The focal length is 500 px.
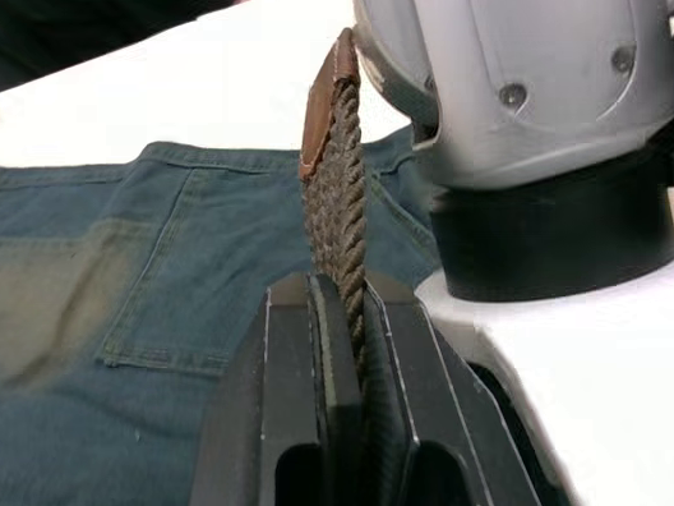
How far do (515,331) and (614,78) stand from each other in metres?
0.05

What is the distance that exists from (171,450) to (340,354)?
0.605 feet

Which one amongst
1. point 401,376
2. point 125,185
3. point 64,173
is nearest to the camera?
point 401,376

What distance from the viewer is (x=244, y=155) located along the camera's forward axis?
0.36m

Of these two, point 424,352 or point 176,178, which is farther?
point 176,178

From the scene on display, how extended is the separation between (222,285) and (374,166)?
11.9 centimetres

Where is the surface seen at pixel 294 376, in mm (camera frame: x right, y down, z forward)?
(-5, 15, 63)

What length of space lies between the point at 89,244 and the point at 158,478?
0.18 meters

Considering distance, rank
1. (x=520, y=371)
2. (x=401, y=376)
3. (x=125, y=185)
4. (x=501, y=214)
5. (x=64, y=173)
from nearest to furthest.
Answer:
1. (x=401, y=376)
2. (x=520, y=371)
3. (x=501, y=214)
4. (x=125, y=185)
5. (x=64, y=173)

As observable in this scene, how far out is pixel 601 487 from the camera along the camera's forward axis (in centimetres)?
6.8

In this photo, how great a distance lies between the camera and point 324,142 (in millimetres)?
108

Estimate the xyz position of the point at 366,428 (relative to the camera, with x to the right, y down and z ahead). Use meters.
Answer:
(0.004, 0.023, 0.066)

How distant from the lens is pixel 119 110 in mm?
466

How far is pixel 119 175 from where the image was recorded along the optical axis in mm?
382

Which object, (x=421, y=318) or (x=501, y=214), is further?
(x=501, y=214)

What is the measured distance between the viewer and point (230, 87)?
1.458 ft

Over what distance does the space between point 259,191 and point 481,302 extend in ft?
0.79

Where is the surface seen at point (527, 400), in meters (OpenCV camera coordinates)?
(0.030, 0.023, 0.079)

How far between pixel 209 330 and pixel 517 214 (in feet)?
0.64

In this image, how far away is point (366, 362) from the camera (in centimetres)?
7.2

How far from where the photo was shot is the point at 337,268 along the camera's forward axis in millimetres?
86

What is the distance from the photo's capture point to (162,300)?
0.28 metres
